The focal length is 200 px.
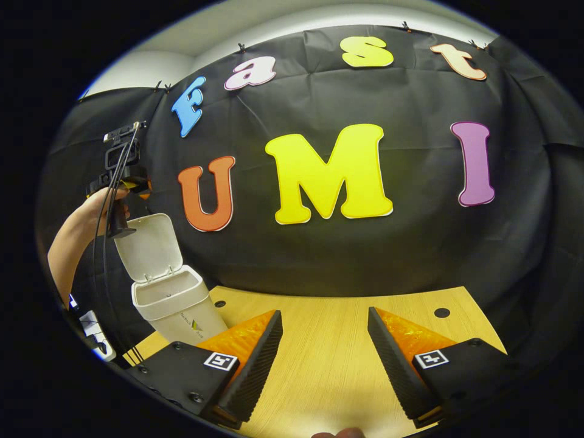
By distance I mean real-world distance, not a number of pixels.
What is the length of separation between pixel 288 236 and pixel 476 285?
0.779 m

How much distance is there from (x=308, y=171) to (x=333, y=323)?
1.795ft

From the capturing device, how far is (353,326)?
1.644 feet

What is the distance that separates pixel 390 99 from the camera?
43.7 cm

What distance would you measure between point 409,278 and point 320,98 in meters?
0.750

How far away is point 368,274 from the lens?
587 mm

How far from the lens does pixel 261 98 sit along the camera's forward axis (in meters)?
0.574

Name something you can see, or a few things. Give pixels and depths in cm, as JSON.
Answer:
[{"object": "tabletop", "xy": [331, 340], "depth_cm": 45.6}, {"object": "bin", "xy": [175, 304], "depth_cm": 34.0}]

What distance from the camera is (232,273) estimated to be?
76.7 centimetres

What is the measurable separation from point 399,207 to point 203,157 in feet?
2.382

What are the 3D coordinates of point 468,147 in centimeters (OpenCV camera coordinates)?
(50.7, -25.6, 36.0)

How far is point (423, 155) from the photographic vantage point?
428 millimetres

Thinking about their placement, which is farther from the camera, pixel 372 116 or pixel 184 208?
pixel 184 208

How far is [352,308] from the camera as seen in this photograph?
59.3 centimetres

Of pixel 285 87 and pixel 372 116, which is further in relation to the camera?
pixel 285 87

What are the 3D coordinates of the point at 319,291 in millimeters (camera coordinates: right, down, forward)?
(96, 305, 674)

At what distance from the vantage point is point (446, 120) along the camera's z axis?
1.246 ft

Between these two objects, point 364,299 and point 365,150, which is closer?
point 365,150
